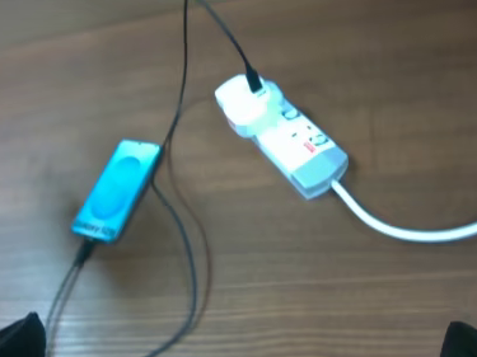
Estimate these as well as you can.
Operator: To place the cyan-screened smartphone at the white adapter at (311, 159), would a person move it down or up in the picture?
Robot: up
Operator: Would a person carrying the cyan-screened smartphone over to the white adapter have to move it toward the right or the left side of the photo?
Robot: right
